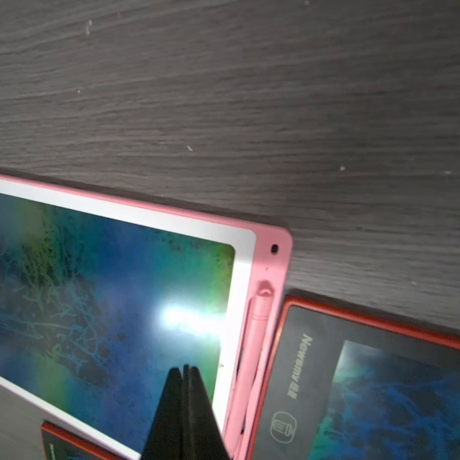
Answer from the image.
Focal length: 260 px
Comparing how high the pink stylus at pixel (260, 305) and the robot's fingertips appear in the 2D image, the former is higher.
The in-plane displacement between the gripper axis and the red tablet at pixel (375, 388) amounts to 8.4 centimetres to the right and 2.6 centimetres down.
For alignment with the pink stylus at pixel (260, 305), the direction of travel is right.
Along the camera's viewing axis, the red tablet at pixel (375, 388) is 11.9 centimetres out.
